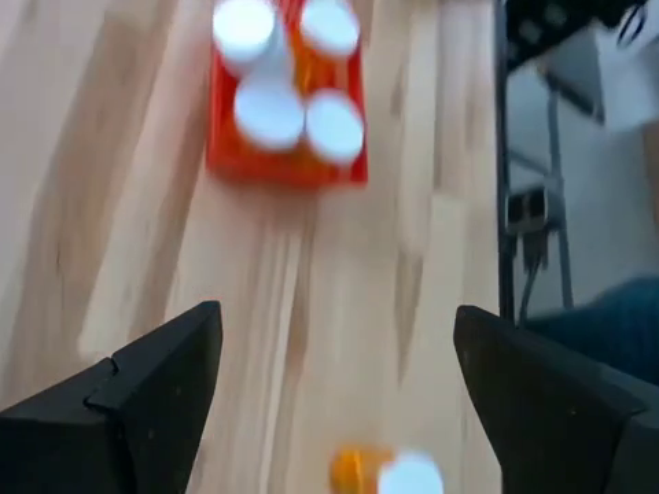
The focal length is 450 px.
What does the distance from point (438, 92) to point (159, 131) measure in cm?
30.6

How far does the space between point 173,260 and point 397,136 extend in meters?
0.247

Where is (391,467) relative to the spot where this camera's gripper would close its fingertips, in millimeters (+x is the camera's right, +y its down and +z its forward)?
(33, 111, 155)

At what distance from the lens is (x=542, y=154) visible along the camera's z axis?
2264 mm

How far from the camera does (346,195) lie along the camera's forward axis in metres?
0.380

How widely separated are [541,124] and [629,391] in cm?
256.8

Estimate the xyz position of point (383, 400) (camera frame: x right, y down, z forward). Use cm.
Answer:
(4.2, 12.0, 35.1)

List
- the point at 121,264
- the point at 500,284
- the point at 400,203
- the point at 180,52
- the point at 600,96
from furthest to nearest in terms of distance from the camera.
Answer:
the point at 600,96 > the point at 500,284 > the point at 400,203 > the point at 180,52 > the point at 121,264

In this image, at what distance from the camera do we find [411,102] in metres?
0.453

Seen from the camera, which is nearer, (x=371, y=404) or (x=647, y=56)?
(x=371, y=404)

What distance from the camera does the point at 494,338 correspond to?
0.093 metres

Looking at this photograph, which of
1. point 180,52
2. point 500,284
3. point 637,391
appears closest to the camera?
point 637,391

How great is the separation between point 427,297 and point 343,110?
18.6 centimetres

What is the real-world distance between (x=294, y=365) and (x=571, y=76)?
2778 millimetres

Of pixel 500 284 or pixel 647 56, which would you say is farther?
pixel 647 56

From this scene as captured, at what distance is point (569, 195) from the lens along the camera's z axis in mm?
2301

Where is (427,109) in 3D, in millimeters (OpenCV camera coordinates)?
(101, -142, 466)

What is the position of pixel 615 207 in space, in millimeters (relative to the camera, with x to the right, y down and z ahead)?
(1580, -217, 2535)

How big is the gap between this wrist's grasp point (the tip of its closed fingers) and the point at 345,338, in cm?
24.1

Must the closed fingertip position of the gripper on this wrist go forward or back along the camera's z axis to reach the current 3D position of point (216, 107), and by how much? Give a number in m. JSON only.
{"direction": "forward", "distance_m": 0.158}

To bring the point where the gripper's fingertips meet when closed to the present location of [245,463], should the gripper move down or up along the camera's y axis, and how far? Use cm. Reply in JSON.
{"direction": "down", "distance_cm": 11.9}

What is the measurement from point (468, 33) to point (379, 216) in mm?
298

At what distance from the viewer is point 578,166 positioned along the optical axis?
2.427m

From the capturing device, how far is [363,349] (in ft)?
1.155

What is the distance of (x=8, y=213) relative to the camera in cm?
24.2

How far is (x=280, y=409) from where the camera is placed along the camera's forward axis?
0.303 metres

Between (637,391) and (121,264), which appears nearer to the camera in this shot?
(637,391)
